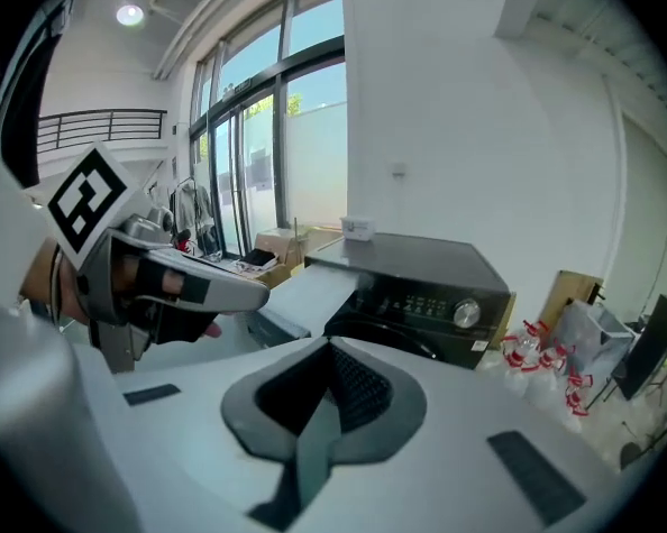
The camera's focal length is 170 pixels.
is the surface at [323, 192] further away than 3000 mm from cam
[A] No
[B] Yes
A

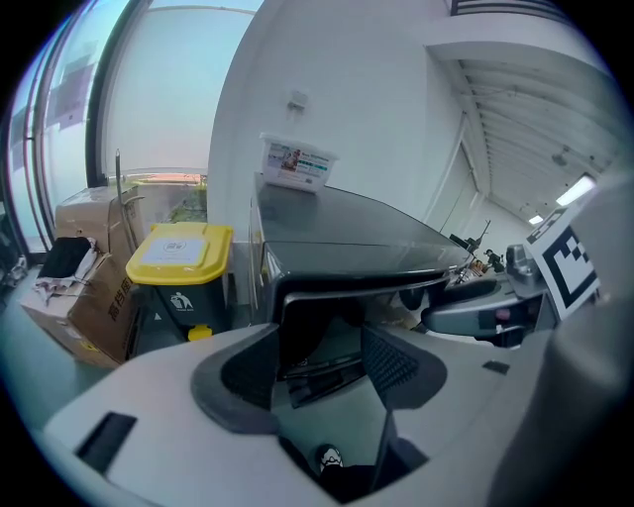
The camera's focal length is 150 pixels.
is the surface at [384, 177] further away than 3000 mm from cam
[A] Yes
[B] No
B

